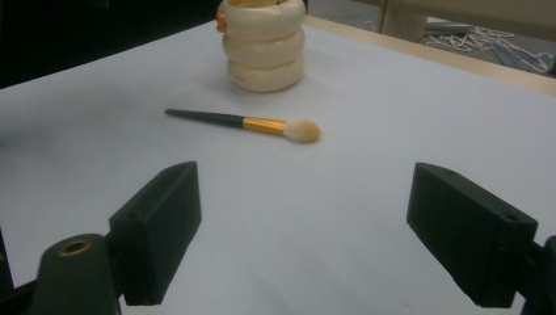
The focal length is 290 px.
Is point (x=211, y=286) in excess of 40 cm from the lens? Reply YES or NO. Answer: NO
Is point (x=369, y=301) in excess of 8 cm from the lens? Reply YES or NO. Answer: YES
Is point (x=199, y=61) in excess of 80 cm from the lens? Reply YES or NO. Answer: NO
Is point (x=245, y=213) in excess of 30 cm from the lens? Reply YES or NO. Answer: NO
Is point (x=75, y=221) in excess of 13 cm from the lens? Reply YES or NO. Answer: YES
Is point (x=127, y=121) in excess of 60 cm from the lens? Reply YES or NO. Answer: NO
